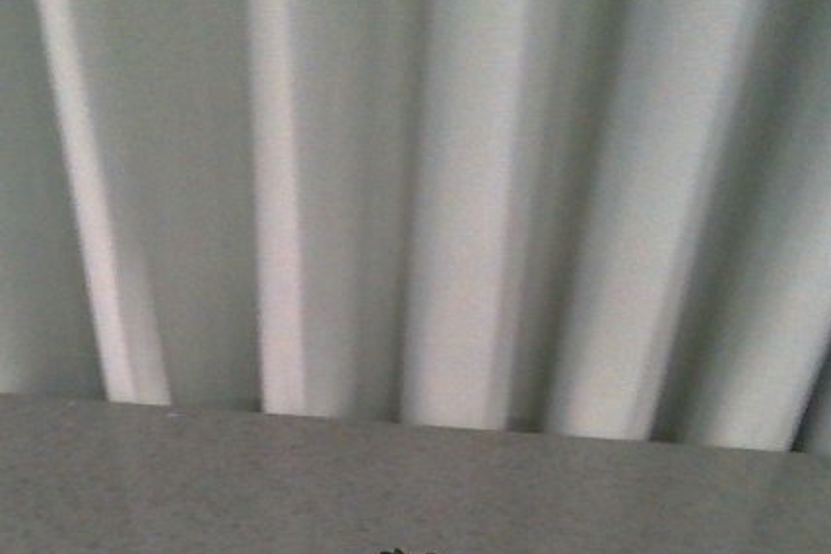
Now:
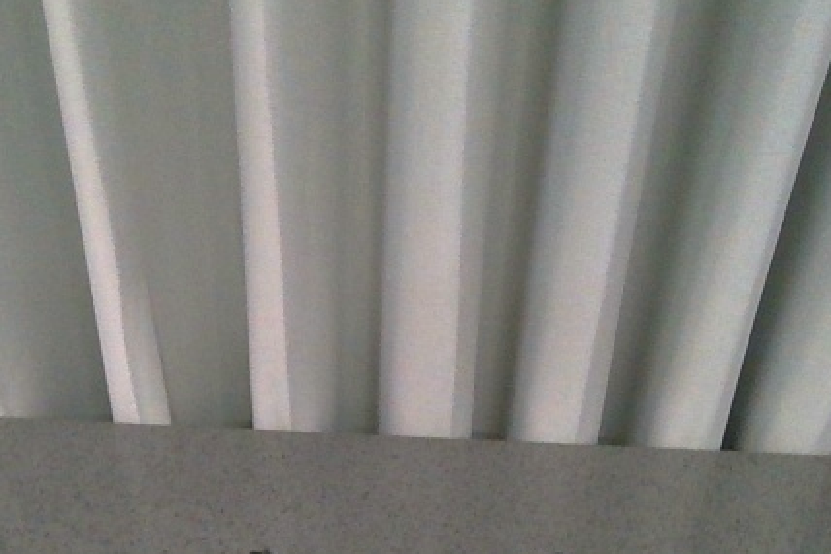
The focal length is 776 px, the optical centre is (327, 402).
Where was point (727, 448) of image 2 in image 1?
[797, 449]
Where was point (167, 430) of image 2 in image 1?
[167, 412]
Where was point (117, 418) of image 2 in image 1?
[112, 396]
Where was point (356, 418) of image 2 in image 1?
[377, 402]
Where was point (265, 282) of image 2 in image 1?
[279, 250]
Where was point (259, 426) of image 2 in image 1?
[269, 410]
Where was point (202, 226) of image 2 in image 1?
[210, 184]
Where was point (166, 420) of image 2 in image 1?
[165, 400]
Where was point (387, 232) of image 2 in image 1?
[421, 195]
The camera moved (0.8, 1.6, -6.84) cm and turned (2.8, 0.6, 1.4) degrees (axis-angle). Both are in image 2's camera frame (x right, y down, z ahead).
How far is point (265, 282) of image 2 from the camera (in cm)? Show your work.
Match in image 1: (279, 250)
Lens distortion: small
Corrected for the turn = (279, 250) rotated by (-2.8, -0.6, -1.4) degrees = (268, 290)
Disparity in y = 290 − 282 = 8 px, too small to triangulate
Depth ≈ 58.3 cm
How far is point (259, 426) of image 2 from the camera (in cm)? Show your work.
Match in image 1: (269, 410)
Lens distortion: small
Corrected for the turn = (269, 410) rotated by (-2.8, -0.6, -1.4) degrees = (261, 450)
Disparity in y = 450 − 426 = 24 px
Pixels from centre = 450 − 402 = 48 px
Depth = (focal length × move down − pixels from centre × move ahead) ÷ disparity = (776 × 1.6 − 48 × (-6.84)) ÷ 24 = (1241.6 − (-328.32)) ÷ 24 = 1569.92 ÷ 24 = 65.4 cm
